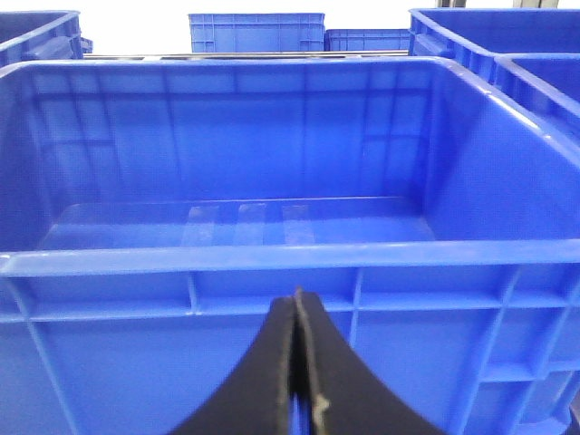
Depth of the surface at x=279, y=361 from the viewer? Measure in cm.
~8.2 centimetres
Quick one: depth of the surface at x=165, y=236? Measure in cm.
~43.9 centimetres
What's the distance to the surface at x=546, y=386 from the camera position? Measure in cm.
~22.1 centimetres
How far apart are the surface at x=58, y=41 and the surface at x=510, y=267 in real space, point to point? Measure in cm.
~60.7 centimetres
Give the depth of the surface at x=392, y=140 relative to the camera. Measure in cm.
~46.3 centimetres
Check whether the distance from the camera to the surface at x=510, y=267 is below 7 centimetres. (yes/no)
no
